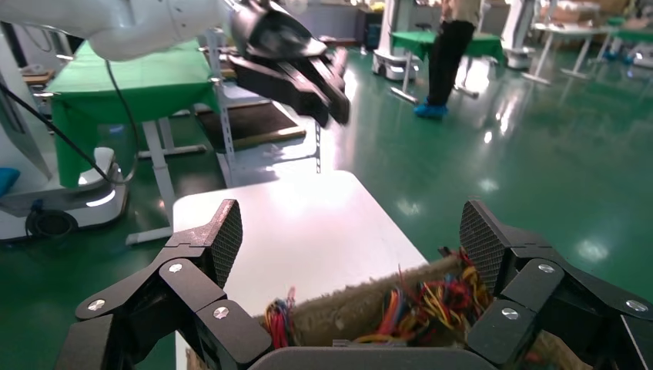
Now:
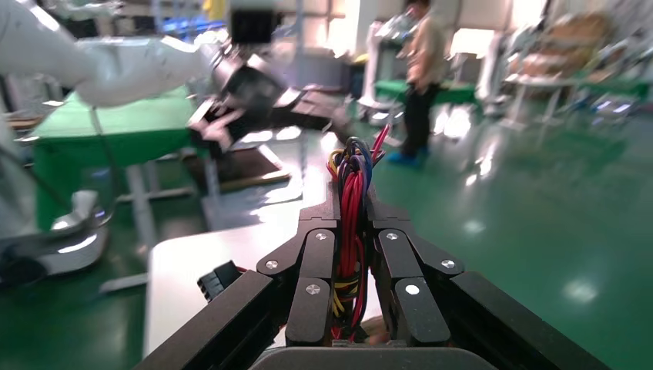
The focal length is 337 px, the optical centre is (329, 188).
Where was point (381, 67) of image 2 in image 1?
[398, 15]
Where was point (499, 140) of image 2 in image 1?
[520, 95]
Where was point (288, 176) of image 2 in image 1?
[303, 133]
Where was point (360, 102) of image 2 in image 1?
[377, 54]
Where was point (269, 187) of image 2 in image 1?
[284, 144]
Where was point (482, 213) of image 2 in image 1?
[498, 171]
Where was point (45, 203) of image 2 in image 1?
[66, 159]
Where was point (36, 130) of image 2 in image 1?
[51, 85]
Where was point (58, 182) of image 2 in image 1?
[78, 138]
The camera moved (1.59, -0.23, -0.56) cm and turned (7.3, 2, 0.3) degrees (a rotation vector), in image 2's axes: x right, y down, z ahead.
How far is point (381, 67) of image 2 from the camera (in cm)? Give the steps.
Same point in image 1: (398, 15)
Lens distortion: small
With the camera's turn undone = (398, 15) rotated by (-7.3, -2, -0.3) degrees = (382, 67)
Disparity in x = 382 - 381 = 1 px, too small to triangulate
Depth: about 414.3 cm
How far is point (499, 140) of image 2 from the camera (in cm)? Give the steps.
Same point in image 1: (520, 95)
Lens distortion: small
With the camera's turn undone = (520, 95) rotated by (-7.3, -2, -0.3) degrees = (500, 140)
Disparity in x = 500 - 499 = 1 px, too small to triangulate
Depth: about 373.9 cm
